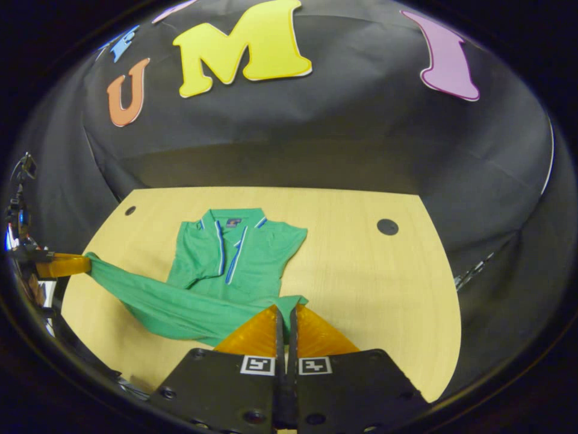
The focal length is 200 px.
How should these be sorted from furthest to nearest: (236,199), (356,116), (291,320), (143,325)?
(236,199)
(356,116)
(143,325)
(291,320)

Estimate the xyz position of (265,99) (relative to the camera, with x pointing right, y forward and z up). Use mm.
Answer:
(-50, 338, 283)

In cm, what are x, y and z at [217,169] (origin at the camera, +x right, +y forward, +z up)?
(-21.0, 52.3, 16.0)

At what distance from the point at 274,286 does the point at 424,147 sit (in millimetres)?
472

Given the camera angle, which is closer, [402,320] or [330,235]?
[402,320]

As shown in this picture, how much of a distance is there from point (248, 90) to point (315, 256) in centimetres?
42.7

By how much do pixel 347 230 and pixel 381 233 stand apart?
83 millimetres

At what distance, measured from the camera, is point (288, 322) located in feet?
0.354

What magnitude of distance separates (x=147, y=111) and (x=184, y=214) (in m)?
0.403

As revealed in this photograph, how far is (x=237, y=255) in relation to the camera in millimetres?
380

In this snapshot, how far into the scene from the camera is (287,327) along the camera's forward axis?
0.102m

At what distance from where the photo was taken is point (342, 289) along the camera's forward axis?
0.316 m

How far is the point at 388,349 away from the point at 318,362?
0.276m

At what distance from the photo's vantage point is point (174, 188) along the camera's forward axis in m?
0.627

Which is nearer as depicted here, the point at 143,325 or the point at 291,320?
the point at 291,320

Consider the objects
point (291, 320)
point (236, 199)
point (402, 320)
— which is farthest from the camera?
point (236, 199)

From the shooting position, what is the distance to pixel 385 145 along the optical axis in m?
0.372

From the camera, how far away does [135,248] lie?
0.409 metres

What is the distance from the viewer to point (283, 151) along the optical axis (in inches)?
17.48

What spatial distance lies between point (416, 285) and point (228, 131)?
567mm

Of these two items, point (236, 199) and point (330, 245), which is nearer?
point (330, 245)

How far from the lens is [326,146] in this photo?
0.410m

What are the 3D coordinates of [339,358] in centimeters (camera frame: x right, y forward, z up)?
(2.2, 6.0, -7.0)
